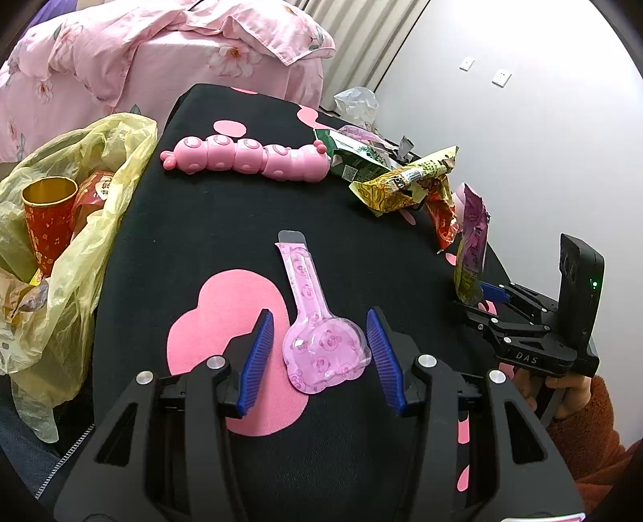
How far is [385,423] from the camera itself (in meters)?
0.116

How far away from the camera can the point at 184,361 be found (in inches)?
3.69

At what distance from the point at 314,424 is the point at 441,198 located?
245mm

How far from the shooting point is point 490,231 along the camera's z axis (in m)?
0.737

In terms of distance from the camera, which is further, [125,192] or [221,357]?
[125,192]

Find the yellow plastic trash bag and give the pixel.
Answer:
(80, 225)

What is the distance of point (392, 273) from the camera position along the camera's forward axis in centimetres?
20.2

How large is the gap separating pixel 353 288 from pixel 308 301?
0.043m

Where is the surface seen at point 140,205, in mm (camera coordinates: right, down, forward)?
(-117, -34, 128)

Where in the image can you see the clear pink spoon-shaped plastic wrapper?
(318, 329)

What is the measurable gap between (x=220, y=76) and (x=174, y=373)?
501mm

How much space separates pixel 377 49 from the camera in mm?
1533

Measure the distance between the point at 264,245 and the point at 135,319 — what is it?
3.63 inches

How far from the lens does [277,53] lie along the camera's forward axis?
302 millimetres

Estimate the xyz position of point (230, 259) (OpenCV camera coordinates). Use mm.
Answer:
(-52, 2, 139)

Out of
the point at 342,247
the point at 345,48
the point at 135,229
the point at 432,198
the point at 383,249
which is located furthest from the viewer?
the point at 345,48

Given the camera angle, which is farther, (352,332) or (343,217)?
(343,217)

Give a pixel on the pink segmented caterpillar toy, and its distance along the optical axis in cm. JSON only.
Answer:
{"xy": [245, 157], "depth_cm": 17.8}

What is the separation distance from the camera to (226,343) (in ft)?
0.358

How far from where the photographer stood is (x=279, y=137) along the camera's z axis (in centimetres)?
26.2
